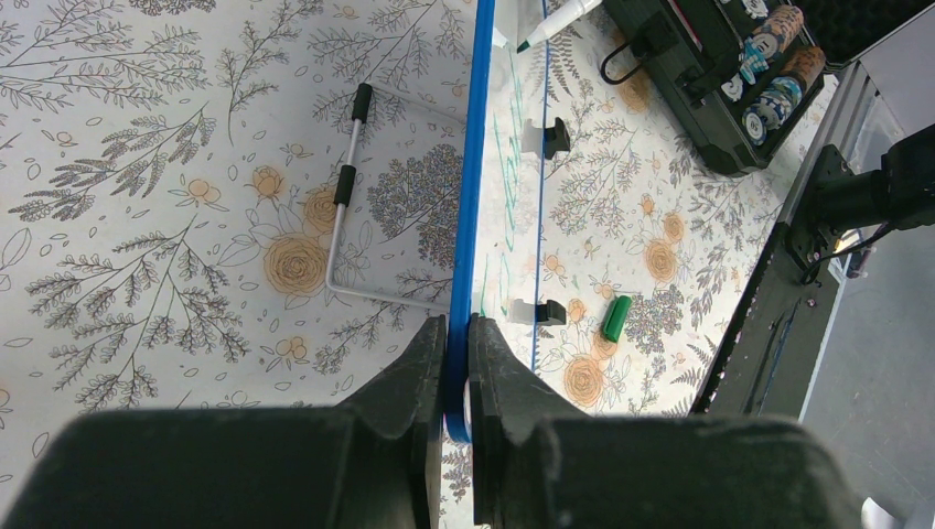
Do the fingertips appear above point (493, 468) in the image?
yes

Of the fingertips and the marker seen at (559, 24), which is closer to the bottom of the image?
the fingertips

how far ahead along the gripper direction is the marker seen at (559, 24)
about 15.2 centimeters

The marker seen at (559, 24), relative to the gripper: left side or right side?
right

